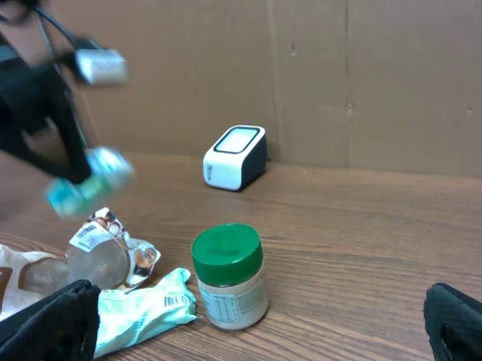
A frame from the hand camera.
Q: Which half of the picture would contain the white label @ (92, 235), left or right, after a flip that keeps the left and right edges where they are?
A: left
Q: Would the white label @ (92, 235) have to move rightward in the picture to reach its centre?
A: yes
